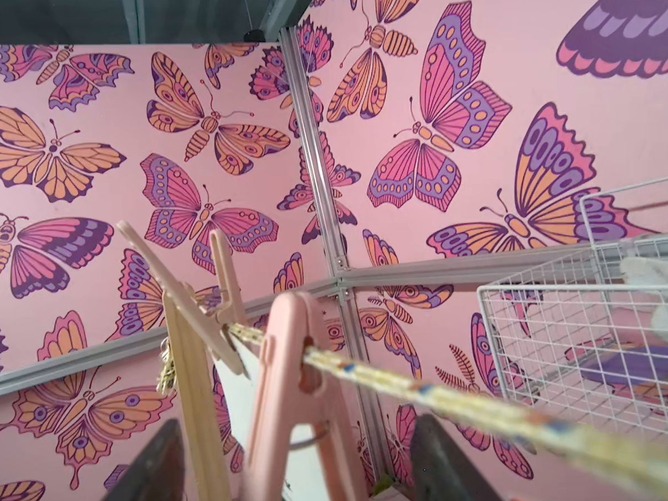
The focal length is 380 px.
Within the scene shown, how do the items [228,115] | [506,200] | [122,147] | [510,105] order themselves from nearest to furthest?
1. [510,105]
2. [506,200]
3. [122,147]
4. [228,115]

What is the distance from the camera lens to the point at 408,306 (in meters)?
0.69

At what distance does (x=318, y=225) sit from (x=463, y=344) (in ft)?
1.26

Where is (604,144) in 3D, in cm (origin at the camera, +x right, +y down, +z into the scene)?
(25.8, -9.7, 38.7)

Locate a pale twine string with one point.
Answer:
[438, 396]

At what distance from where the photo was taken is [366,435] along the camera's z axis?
2.774ft

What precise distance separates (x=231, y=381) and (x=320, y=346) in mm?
111

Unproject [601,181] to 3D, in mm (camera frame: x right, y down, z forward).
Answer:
(260, -64, 396)

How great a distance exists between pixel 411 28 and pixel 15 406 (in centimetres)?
82.0

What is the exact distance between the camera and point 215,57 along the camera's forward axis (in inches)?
30.53

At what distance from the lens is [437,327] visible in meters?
0.64

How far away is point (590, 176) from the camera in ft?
1.32

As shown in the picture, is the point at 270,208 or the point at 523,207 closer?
the point at 523,207

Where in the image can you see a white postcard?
[314,483]

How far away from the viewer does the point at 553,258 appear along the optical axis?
1.363 feet

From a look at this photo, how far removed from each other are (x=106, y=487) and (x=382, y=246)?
0.61m

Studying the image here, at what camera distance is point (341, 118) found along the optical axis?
74.7cm

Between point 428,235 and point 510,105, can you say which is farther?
point 428,235

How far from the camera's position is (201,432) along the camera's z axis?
0.32 m
